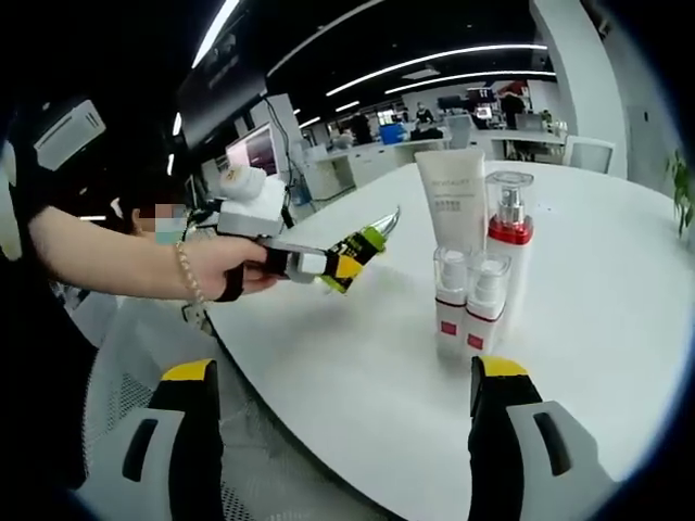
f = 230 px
Give me the depth of the red-collared pump bottle at [510, 232].
A: 14 centimeters
B: 23 centimeters
C: 6 centimeters
D: 9 centimeters
=> A
I want to know how far the surface at [393, 288] is from the camera.
A: 34 centimeters
B: 56 centimeters
=> A
The white tube at [454, 204] and the surface at [257, 353]: which one is nearer to the camera?
A: the surface at [257, 353]
B: the white tube at [454, 204]
=> B
What's the distance from my viewpoint to the surface at [474, 89]?
A: 637 centimeters
B: 1275 centimeters
C: 2552 centimeters
D: 318 centimeters
=> D
What's the depth to the surface at [464, 379]?
A: 80 centimeters
B: 168 centimeters
C: 18 centimeters
D: 38 centimeters
=> C
Give me the depth of the surface at [497, 190].
A: 14 centimeters
B: 7 centimeters
C: 29 centimeters
D: 57 centimeters
=> A
how about the surface at [444, 80], is it farther than 200 centimeters from the camera
A: No
B: Yes
=> B
